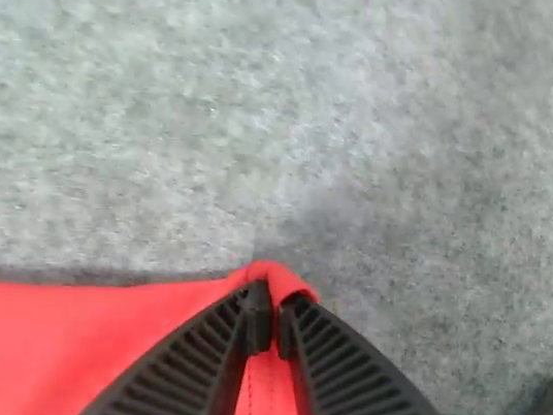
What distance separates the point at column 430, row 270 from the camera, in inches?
6.4 inches
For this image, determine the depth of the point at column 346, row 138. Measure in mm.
162 millimetres
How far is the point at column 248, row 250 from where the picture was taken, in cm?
15.9 centimetres
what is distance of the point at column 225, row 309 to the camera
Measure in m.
0.119 metres
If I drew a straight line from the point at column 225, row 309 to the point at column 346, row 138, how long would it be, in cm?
7.6 centimetres
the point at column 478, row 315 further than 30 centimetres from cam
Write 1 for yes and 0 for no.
0
